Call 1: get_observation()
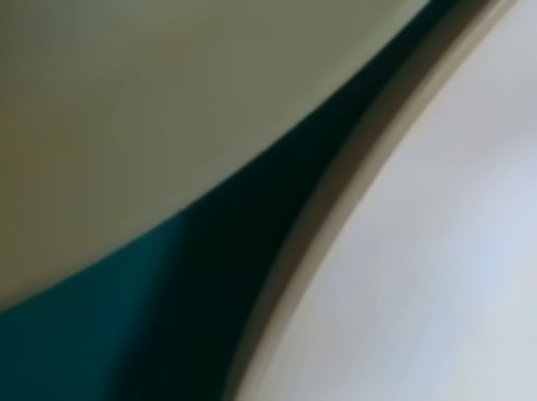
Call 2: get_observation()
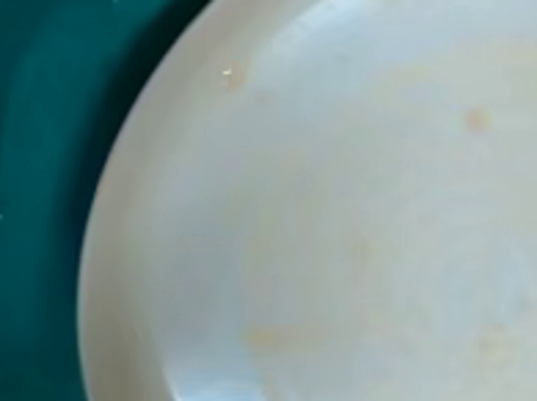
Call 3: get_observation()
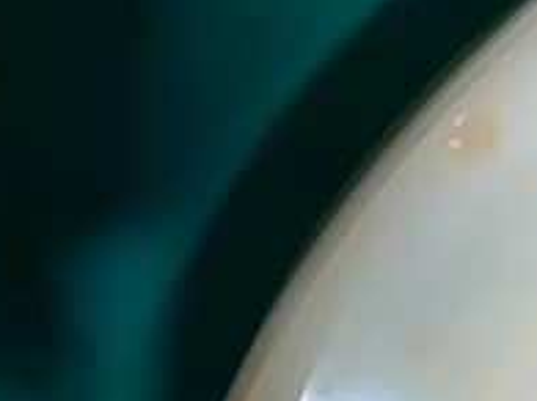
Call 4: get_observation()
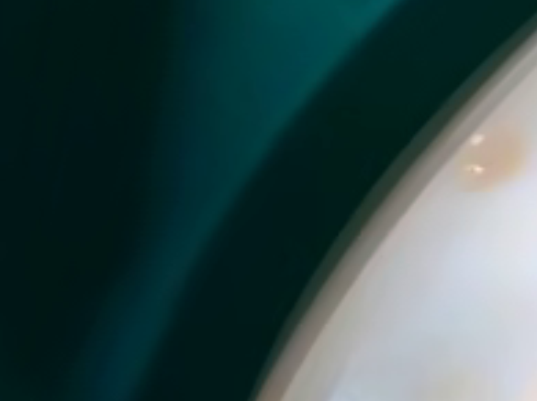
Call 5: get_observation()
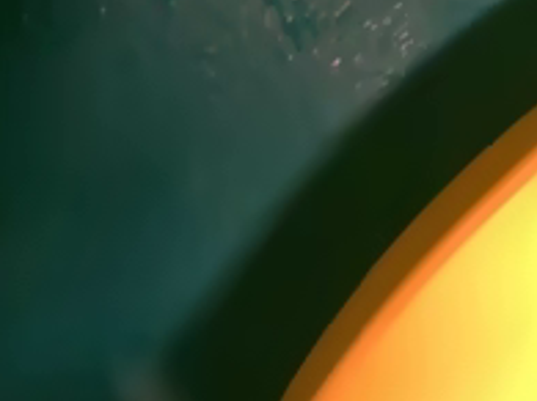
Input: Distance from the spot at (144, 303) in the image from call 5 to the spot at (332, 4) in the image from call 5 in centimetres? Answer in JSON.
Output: {"answer_cm": 3.5}
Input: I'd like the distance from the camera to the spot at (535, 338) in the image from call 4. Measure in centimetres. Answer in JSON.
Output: {"answer_cm": 10.1}
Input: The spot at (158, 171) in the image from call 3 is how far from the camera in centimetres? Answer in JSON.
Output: {"answer_cm": 9.3}
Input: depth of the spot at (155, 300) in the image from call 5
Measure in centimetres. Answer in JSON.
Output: {"answer_cm": 9.2}
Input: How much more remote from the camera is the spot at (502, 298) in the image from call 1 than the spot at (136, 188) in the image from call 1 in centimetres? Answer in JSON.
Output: {"answer_cm": 2.2}
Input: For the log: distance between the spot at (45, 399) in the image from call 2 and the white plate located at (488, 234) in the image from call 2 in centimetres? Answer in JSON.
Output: {"answer_cm": 11.7}
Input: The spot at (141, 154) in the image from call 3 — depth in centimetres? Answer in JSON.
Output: {"answer_cm": 9.2}
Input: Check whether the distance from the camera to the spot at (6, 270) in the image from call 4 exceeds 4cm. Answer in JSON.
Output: {"answer": true}
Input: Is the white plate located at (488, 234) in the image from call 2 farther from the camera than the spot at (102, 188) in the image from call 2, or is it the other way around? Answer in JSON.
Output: {"answer": "white plate located at (488, 234) in the image from call 2"}
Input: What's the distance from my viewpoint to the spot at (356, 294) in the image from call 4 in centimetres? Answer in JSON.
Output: {"answer_cm": 9.5}
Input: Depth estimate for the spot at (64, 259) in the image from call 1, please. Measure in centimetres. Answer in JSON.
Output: {"answer_cm": 8.8}
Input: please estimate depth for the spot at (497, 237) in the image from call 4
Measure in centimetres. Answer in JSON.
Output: {"answer_cm": 9.7}
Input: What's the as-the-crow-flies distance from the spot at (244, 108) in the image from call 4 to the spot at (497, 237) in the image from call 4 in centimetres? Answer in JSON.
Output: {"answer_cm": 3.2}
